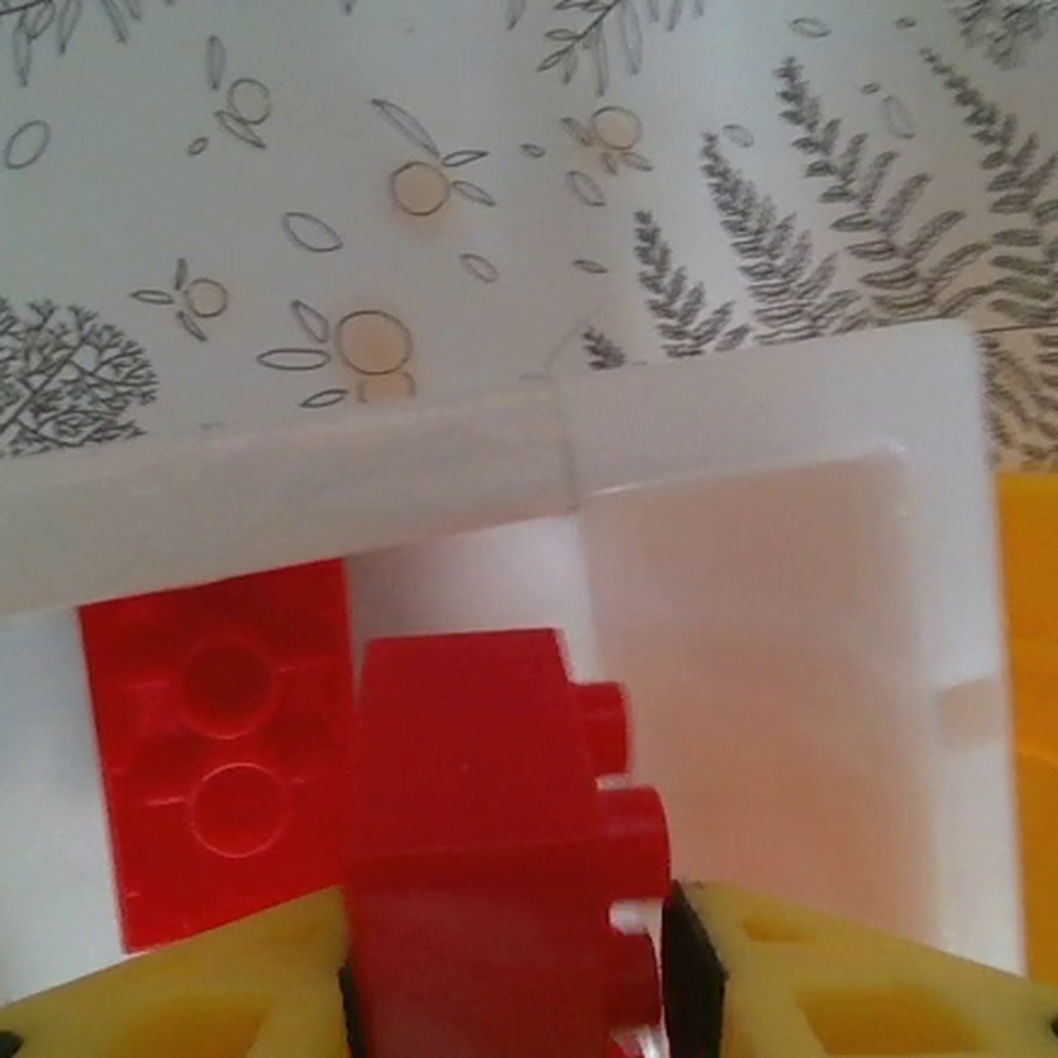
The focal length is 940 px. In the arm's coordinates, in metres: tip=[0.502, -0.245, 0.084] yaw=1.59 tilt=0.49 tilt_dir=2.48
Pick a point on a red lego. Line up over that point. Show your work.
Red lego: at (472, 846)
Where the gripper would land: (533, 925)
Offset right in the picture ≈ -0.011 m
Offset up in the picture ≈ 0.017 m
Picture right, in the arm's axes = (cos(yaw), sin(yaw)) = (cos(1.59), sin(1.59)) = (-0.019, 1.000)
Picture up, in the arm's axes = (-sin(yaw), cos(yaw)) = (-1.000, -0.019)
Move = offset right × picture right + offset up × picture up = -0.011 × (-0.019, 1.000) + 0.017 × (-1.000, -0.019) = (-0.017, -0.011) m
Goal = tip + move = (0.502, -0.245) + (-0.017, -0.011) = (0.485, -0.256) m
Distance to move = √((-0.017)² + (-0.011)²) = 0.02025 m
Already lined up (within 0.02 m)? 0.02025 ≥ 0.02, so no
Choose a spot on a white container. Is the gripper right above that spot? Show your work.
White container: at (242, 498)
Where the gripper would land: (533, 925)
Offset right in the picture ≈ -0.026 m
Offset up in the picture ≈ 0.043 m
Picture right, in the arm's axes = (cos(yaw), sin(yaw)) = (cos(1.59), sin(1.59)) = (-0.019, 1.000)
Picture up, in the arm's axes = (-sin(yaw), cos(yaw)) = (-1.000, -0.019)
Move = offset right × picture right + offset up × picture up = -0.026 × (-0.019, 1.000) + 0.043 × (-1.000, -0.019) = (-0.043, -0.027) m
Goal = tip + move = (0.502, -0.245) + (-0.043, -0.027) = (0.459, -0.272) m
Distance to move = √((-0.043)² + (-0.027)²) = 0.051 m
Lined up (within 0.02 m)? 0.051 ≥ 0.02, so no
